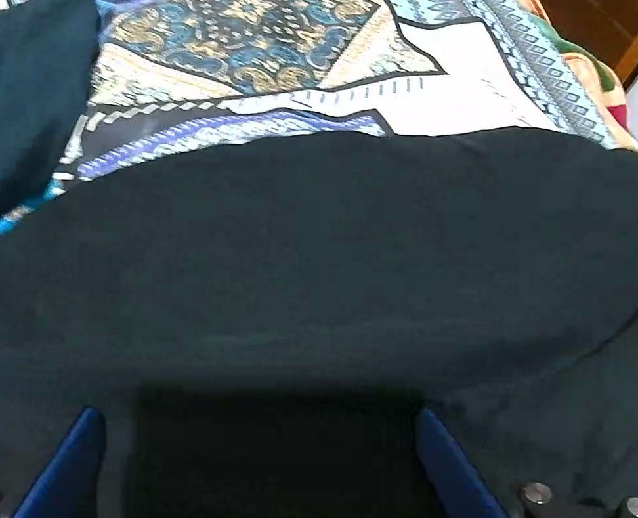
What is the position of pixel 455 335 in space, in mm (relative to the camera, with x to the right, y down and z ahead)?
(44, 23, 122)

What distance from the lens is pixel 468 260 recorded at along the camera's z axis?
141mm

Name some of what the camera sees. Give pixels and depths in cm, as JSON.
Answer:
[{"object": "black fabric pants", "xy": [321, 268], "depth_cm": 13.3}, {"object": "blue patchwork bedspread", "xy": [256, 6], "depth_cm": 25.9}]

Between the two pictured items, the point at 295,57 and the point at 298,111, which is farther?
the point at 295,57

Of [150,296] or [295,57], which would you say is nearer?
[150,296]

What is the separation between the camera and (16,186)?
0.658 ft

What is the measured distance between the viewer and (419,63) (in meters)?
0.266

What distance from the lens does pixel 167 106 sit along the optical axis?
0.666 ft

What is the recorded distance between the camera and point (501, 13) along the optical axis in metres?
0.326

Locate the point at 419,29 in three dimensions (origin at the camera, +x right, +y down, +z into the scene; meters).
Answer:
(0.093, -0.199, 0.302)

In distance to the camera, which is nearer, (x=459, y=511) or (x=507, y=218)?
(x=459, y=511)

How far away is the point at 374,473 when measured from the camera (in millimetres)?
103

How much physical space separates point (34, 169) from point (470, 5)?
0.397m

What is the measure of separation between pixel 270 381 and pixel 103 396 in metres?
0.055

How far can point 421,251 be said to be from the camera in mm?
141

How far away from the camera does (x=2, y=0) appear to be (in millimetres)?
304

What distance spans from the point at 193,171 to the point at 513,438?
0.505 feet

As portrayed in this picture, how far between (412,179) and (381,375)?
83mm
